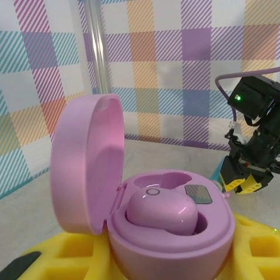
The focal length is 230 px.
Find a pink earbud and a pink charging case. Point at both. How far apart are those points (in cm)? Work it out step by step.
Pink earbud: at (161, 213), depth ≈ 6.3 cm
Pink charging case: at (167, 233), depth ≈ 5.9 cm
Difference in the image plane ≈ 0.5 cm
Depth difference = 6.3 − 5.9 = 0.4 cm
Total distance = √(difference in the image plane² + depth difference²) = √(0.5² + 0.4²) = 0.6 cm
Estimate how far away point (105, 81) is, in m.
0.809
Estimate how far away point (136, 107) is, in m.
0.829
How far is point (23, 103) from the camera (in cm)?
56.5
